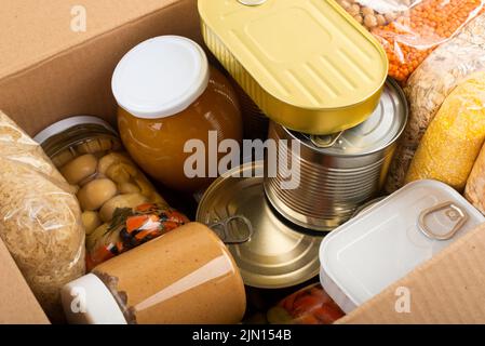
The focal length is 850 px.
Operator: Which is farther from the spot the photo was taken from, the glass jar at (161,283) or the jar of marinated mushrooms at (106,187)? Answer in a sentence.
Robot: That would be the jar of marinated mushrooms.
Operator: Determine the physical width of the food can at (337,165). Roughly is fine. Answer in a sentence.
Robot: It measures about 77 millimeters.
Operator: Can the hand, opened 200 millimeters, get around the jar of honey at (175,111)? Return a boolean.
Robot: True
